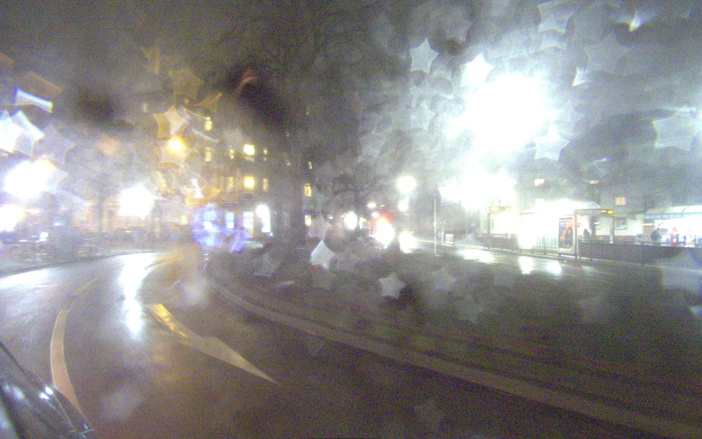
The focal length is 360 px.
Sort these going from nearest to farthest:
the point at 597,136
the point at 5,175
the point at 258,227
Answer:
the point at 258,227, the point at 597,136, the point at 5,175

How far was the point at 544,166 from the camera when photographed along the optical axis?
54806mm

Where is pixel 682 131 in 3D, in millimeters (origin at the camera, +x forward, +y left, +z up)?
(46402, -42890, 10748)

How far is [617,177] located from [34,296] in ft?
202

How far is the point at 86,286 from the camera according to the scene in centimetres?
921

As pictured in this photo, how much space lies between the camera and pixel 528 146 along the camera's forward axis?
59.5 metres

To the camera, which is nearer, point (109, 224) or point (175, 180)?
point (175, 180)

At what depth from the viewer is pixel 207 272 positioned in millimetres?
12116

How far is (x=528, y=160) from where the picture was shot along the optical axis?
2234 inches

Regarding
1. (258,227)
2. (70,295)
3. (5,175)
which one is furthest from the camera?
(5,175)

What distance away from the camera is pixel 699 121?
152 feet

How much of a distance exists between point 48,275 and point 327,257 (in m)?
9.03

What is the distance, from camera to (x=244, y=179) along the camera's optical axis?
138 feet

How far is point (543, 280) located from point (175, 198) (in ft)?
153

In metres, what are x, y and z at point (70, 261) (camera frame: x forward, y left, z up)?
(16.33, 12.32, -1.85)

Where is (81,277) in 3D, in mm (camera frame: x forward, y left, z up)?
(10860, 7853, -1712)

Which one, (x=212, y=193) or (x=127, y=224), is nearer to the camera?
(x=212, y=193)

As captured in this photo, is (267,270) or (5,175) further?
(5,175)

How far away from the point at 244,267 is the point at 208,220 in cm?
3668

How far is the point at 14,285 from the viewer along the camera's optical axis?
31.9ft

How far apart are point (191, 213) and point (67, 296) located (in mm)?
38376

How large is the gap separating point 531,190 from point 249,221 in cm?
4127

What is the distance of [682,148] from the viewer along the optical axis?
4593 cm
